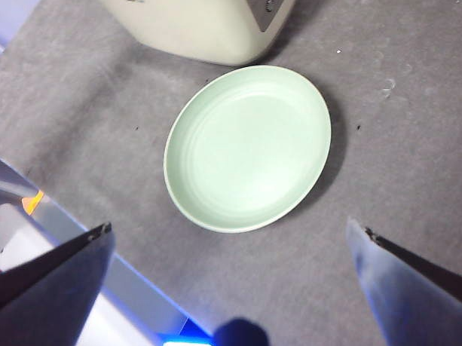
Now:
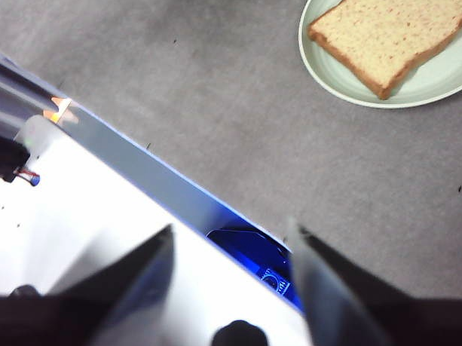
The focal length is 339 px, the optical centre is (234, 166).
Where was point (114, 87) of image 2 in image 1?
[77, 175]
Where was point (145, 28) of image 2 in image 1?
[109, 115]
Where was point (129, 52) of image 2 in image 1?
[94, 139]
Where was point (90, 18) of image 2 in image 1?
[60, 104]
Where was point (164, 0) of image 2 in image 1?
[128, 87]
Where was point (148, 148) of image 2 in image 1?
hidden
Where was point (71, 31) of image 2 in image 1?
[42, 117]
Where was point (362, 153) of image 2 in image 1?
[318, 253]
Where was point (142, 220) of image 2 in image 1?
[97, 325]
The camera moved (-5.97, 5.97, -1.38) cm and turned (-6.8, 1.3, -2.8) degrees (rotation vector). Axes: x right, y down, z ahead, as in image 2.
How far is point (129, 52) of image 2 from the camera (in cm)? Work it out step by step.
Match in image 1: (94, 139)
Lens distortion: small
Without the rotation = (94, 139) rotated by (6.8, -1.3, 2.8) degrees = (85, 90)
Shift in x = 85 - 129 = -44 px
Pixels from centre = 85 - 234 = -149 px
Depth = (focal length * move right - pixels from centre * move ahead) / shift = (339 * (-5.97) - (-149) * (-1.38)) / (-44) = (-2023.83 - 205.62) / (-44) = -2229.45 / (-44) = 50.7 cm
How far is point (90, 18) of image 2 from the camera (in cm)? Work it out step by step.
Match in image 1: (60, 104)
Lens distortion: small
Without the rotation = (60, 104) rotated by (6.8, -1.3, 2.8) degrees = (49, 51)
Shift in x = 49 - 90 = -41 px
Pixels from centre = 49 - 234 = -185 px
Depth = (focal length * move right - pixels from centre * move ahead) / shift = (339 * (-5.97) - (-185) * (-1.38)) / (-41) = (-2023.83 - 255.3) / (-41) = -2279.13 / (-41) = 55.6 cm
